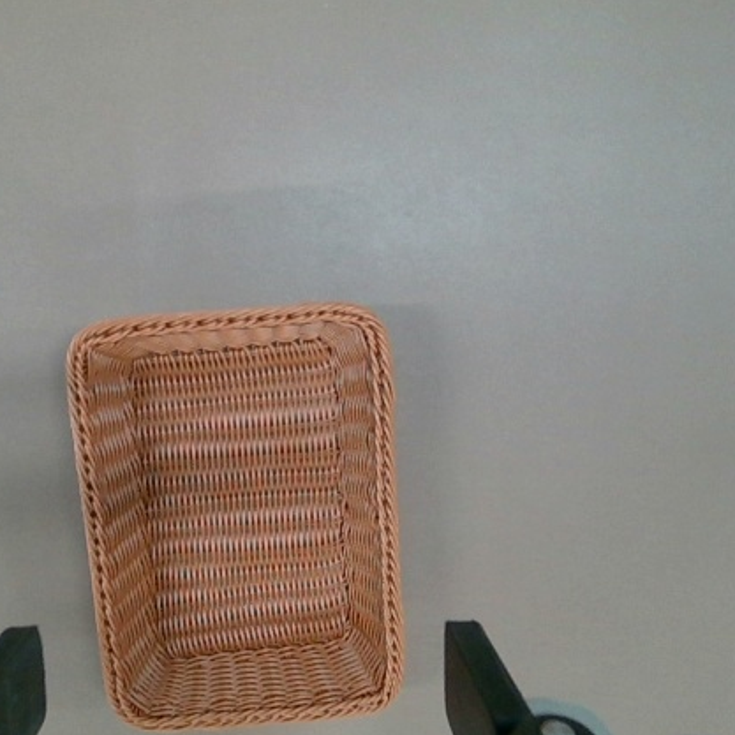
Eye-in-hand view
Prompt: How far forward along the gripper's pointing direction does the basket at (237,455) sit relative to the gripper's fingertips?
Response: 0.412m

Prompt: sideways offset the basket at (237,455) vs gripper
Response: 0.030m to the left

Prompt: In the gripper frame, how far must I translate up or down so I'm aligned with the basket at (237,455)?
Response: 0.046m down

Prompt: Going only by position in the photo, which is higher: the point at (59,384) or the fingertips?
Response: the point at (59,384)

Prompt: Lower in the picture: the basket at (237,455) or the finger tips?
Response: the finger tips

